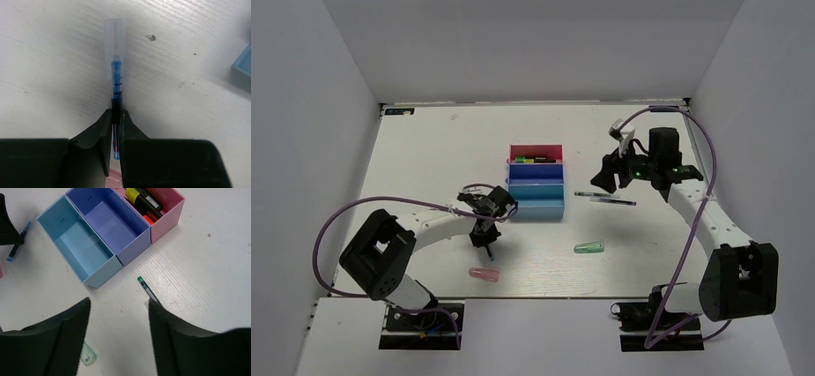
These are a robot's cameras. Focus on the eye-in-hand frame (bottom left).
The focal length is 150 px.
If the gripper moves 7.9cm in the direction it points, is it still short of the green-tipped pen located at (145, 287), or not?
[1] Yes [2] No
1

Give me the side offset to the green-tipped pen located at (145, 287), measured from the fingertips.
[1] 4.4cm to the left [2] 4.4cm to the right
2

